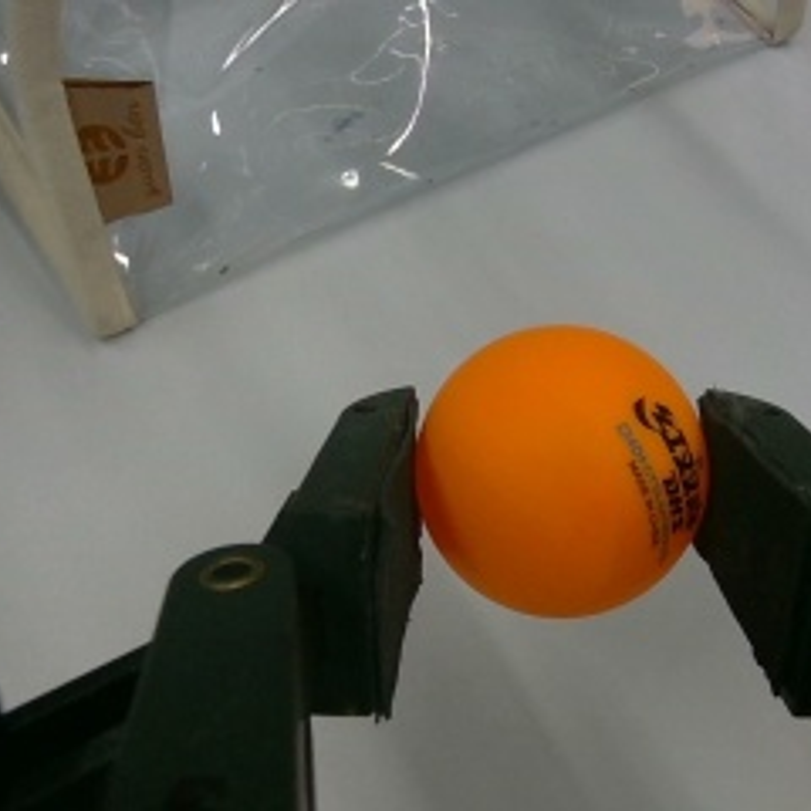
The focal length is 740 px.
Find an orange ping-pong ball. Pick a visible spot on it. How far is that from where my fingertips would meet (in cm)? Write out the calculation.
Where the fingertips would meet: at (556, 447), depth ≈ 11.2 cm
Orange ping-pong ball: at (552, 484), depth ≈ 7.2 cm
Forward = object depth - fingertip depth = 7.2 - 11.2 = -4.0 cm
Right of the fingertips ≈ -0.4 cm
Down from the fingertips ≈ 0.1 cm
Distance = √(forward² + right² + down²) = √((-4.0)² + (-0.4)² + 0.1²) = 4.0 cm
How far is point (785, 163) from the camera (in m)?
0.23
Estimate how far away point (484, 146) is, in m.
0.23
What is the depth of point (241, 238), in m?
0.20
